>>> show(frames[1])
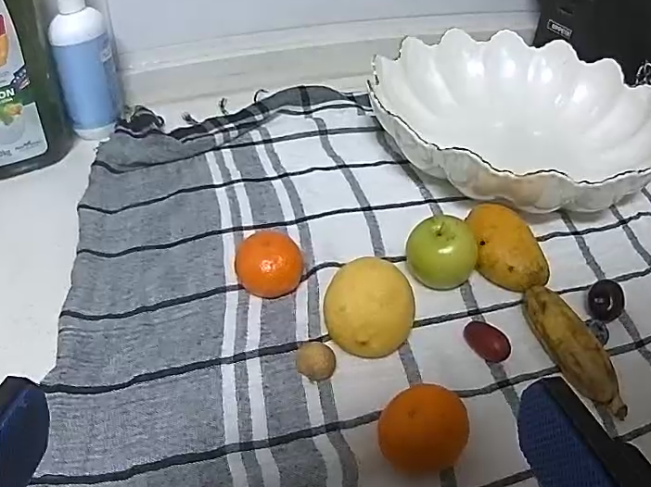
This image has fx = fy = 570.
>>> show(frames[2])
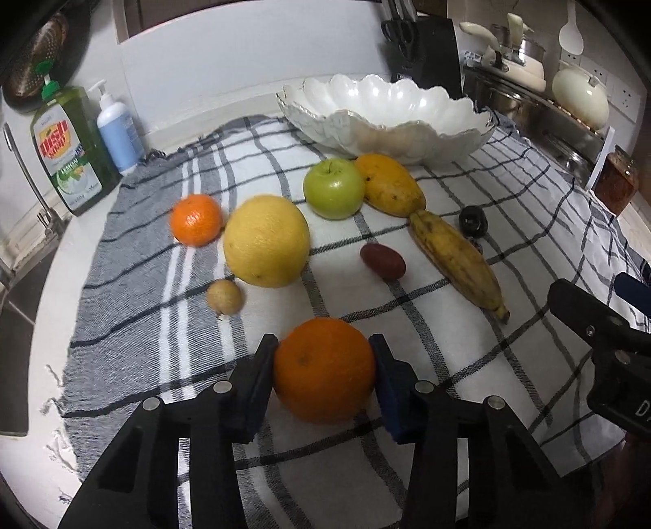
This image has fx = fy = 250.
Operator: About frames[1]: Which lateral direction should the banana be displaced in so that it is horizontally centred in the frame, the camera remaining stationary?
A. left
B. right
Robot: A
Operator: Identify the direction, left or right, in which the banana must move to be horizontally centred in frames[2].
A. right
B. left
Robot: B
